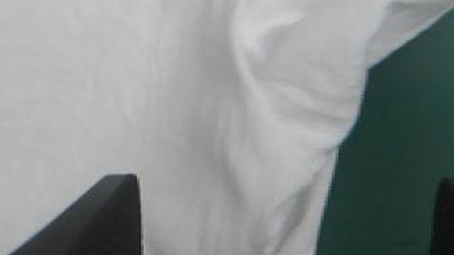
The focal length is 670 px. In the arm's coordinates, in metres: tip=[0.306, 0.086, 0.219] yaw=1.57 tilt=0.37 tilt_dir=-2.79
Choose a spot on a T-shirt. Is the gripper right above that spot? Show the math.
T-shirt: pixel (308, 82)
Spot straight below the gripper: (325, 129)
Gap right in the image ≈ -0.007 m
Gap up in the image ≈ 0.018 m
Image right, in the arm's axes = (cos(yaw), sin(yaw)) = (cos(1.57), sin(1.57)) = (0.001, 1.000)
Image up, in the arm's axes = (-sin(yaw), cos(yaw)) = (-1.000, 0.001)
Move = gap right * image right + gap up * image up = -0.007 * (0.001, 1.000) + 0.018 * (-1.000, 0.001) = (-0.018, -0.007) m
Goal = tip + move = (0.306, 0.086) + (-0.018, -0.007) = (0.288, 0.079) m
Distance to move = sqrt((-0.018)^2 + (-0.007)^2) = 0.019 m
Lined up (within 0.02 m)? 0.019 < 0.02, so yes
